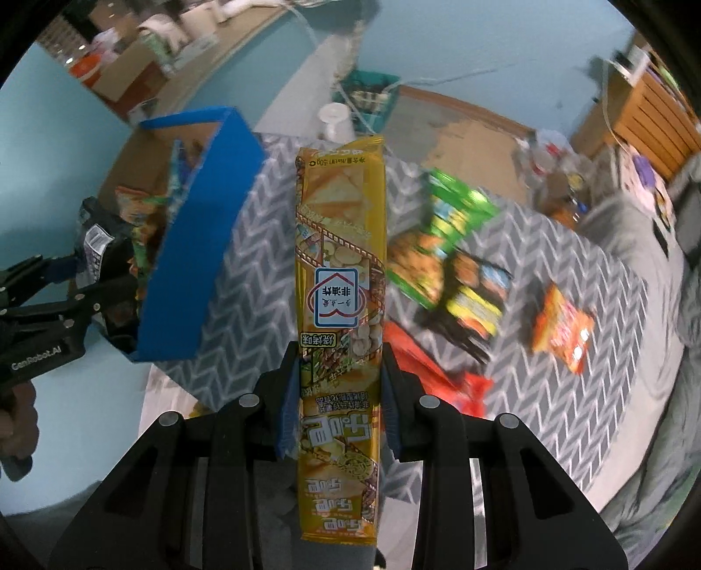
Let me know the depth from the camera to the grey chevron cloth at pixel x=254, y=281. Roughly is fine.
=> 316 mm
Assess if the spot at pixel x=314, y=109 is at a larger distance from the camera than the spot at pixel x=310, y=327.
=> yes
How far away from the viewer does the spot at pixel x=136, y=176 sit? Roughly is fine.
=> 342 mm
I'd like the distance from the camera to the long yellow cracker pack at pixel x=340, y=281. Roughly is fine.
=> 105 mm
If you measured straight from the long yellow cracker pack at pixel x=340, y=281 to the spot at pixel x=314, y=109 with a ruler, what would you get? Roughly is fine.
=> 1158 mm
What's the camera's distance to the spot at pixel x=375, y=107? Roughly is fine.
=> 1054 mm
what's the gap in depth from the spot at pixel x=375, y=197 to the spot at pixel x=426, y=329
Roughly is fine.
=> 164 mm
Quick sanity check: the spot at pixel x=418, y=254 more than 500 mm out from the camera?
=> no
